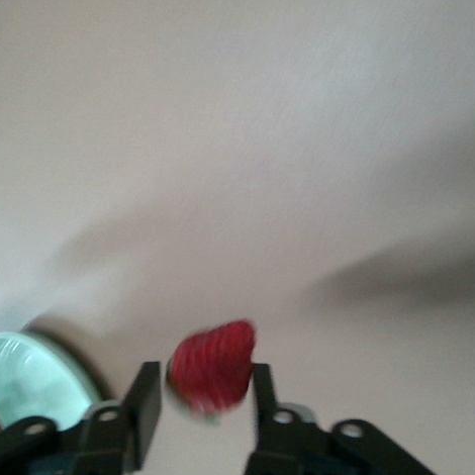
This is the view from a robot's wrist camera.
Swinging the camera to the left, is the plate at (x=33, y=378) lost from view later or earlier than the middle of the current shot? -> later
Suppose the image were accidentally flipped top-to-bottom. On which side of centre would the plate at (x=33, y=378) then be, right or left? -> left
